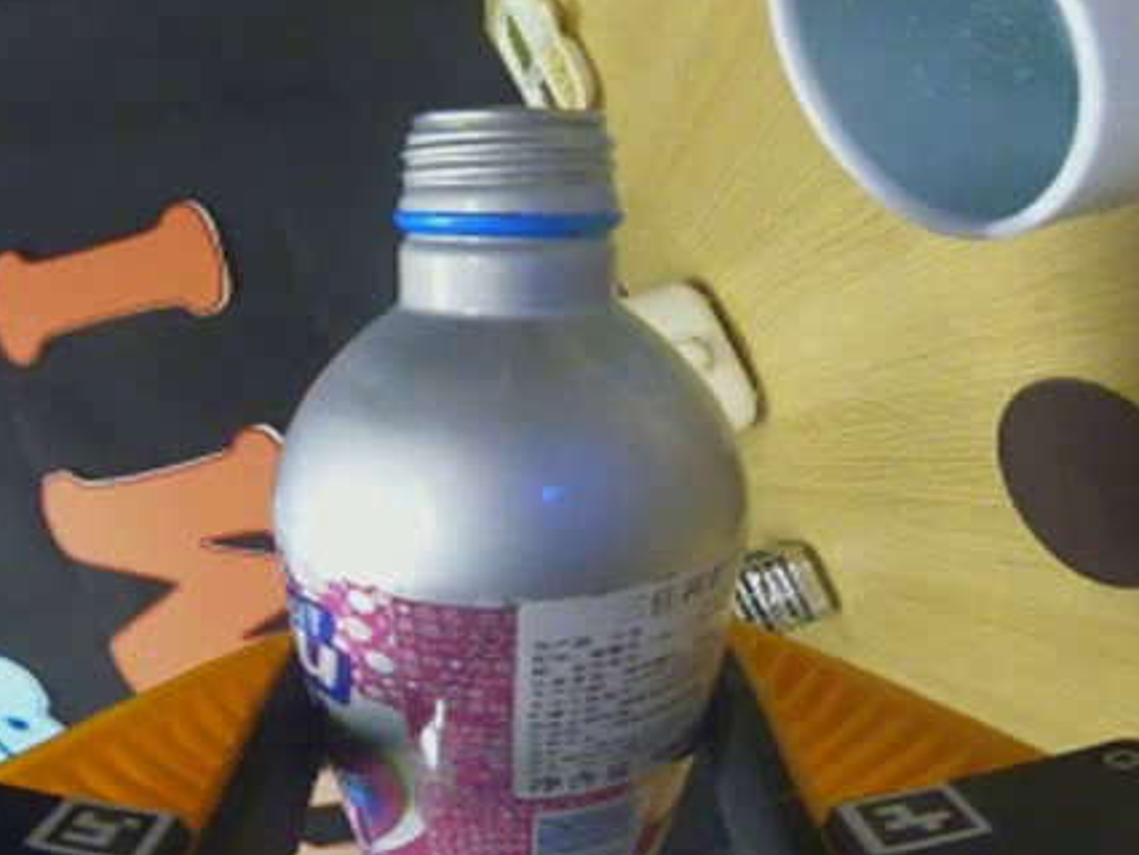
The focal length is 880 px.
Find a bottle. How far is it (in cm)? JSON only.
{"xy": [512, 463], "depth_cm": 9.3}
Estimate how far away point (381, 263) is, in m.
0.707
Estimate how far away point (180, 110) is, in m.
0.693
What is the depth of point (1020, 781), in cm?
6.7
